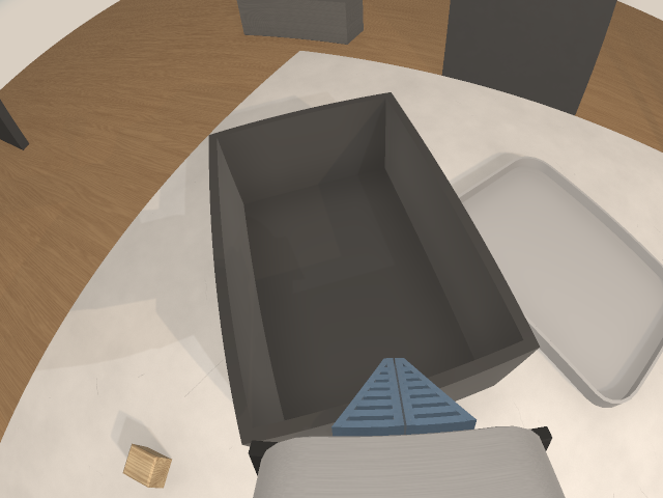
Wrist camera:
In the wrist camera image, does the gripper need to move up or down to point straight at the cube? To point straight at the cube, the robot's hand shifts in its camera picture down.
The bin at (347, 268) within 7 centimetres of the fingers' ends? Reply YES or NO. NO
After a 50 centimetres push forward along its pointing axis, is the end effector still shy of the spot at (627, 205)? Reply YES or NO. NO
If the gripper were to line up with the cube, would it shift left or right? For alignment with the cube, the direction of travel is left.
